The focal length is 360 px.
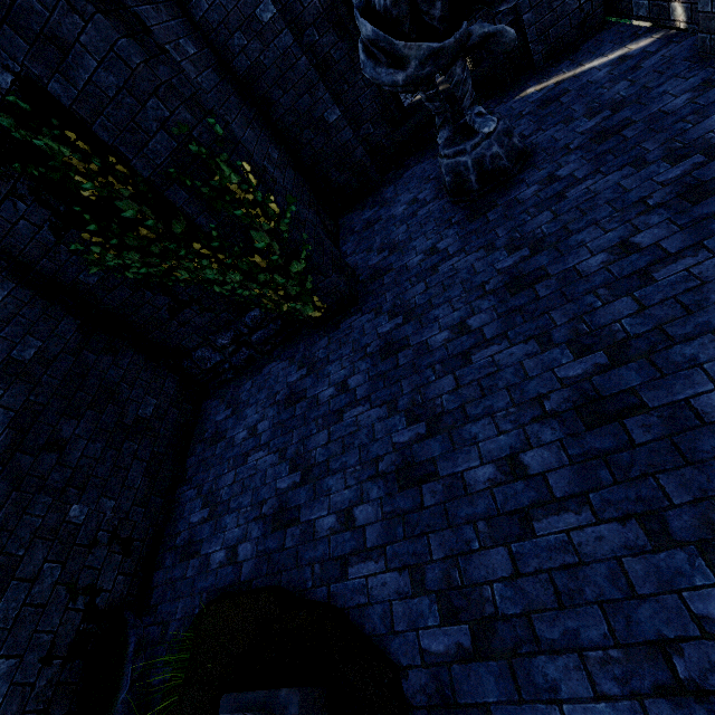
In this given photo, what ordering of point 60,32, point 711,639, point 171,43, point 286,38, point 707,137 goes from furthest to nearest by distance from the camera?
point 286,38 → point 171,43 → point 707,137 → point 60,32 → point 711,639

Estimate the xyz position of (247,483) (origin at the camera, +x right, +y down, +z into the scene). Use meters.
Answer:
(-1.31, 1.50, 4.27)

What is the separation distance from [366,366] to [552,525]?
94.3 inches

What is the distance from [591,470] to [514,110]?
5499mm

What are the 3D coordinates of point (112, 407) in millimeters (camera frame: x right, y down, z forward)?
(-3328, 675, 4852)

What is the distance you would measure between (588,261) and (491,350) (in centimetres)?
115

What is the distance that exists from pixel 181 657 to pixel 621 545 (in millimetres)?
3629

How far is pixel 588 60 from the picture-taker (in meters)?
4.96

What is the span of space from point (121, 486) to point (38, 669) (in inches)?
68.9

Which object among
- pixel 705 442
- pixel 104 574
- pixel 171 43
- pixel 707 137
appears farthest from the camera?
pixel 171 43

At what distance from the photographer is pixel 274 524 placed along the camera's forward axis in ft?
12.0

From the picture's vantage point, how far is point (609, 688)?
1772 millimetres

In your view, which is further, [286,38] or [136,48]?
[286,38]

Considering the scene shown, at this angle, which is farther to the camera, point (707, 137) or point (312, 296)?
point (312, 296)

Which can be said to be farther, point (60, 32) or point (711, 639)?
point (60, 32)

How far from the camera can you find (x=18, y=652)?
10.6ft

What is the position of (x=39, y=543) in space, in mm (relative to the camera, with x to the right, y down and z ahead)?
(-3254, 1904, 3660)

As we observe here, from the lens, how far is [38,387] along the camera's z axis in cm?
424

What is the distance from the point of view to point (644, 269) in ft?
9.34

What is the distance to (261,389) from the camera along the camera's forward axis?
5250 millimetres

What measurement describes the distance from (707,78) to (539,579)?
16.2 ft

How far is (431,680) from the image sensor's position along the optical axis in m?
2.20

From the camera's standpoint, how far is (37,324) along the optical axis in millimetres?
4523
